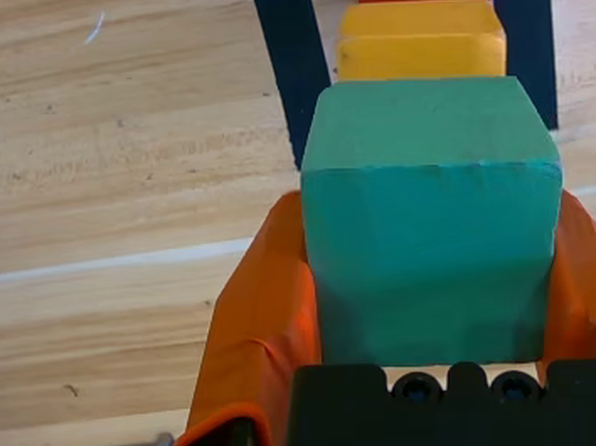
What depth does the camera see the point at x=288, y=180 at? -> I'd estimate 26.6 centimetres.
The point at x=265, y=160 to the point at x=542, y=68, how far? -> ~11.1 centimetres
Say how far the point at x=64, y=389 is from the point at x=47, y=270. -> Around 7.2 centimetres, point to point.
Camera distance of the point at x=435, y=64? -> Approximately 15.2 centimetres.
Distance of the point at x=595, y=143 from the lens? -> I'd estimate 24.1 centimetres.
